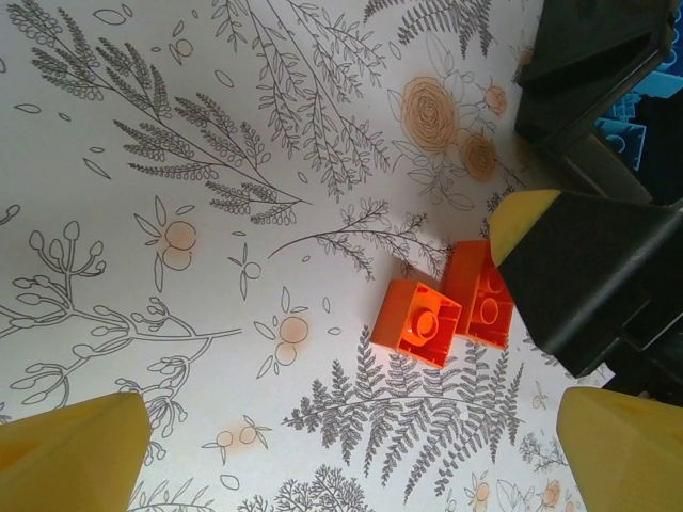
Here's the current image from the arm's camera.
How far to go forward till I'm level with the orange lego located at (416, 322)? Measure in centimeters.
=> The orange lego located at (416, 322) is 8.5 centimeters ahead.
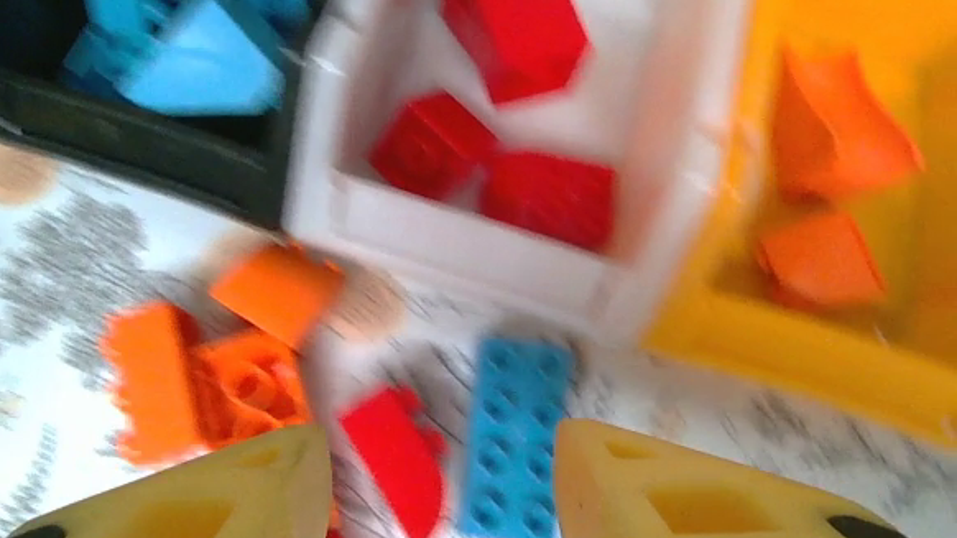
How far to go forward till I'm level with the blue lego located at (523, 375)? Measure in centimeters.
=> The blue lego located at (523, 375) is 10.2 centimeters ahead.
